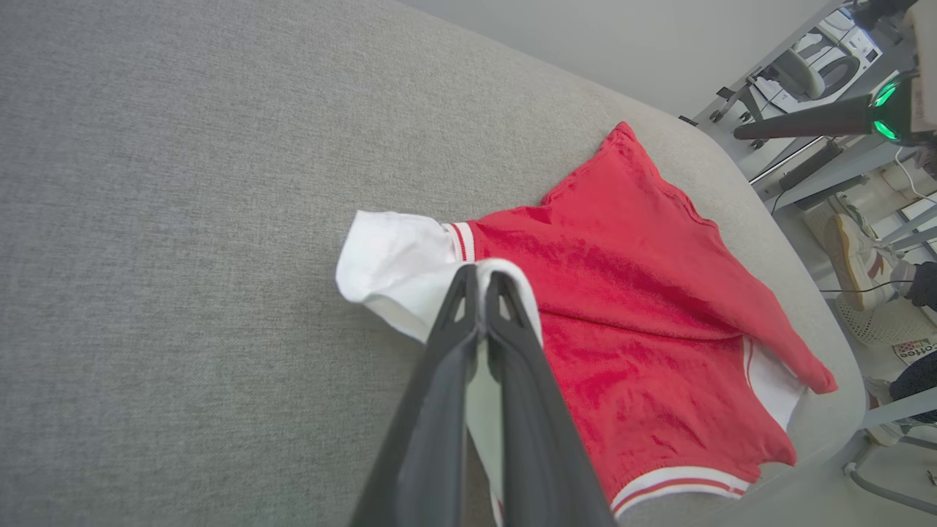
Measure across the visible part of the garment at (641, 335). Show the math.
Physical size ~ 24.9 cm
Edge pixels: (541, 203), (753, 482)
Apparent size = sqrt((753 - 541)**2 + (482 - 203)**2) = 350 px
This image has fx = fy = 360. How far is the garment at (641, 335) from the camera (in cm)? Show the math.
Distance = focal length * physical size / apparent size = 360 * 24.9 / 350 = 25.6 cm
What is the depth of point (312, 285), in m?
0.174
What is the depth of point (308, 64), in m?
0.240
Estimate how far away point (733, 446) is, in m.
0.243
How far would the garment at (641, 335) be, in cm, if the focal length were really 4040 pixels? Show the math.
Distance = focal length * physical size / apparent size = 4040 * 24.9 / 350 = 287.4 cm
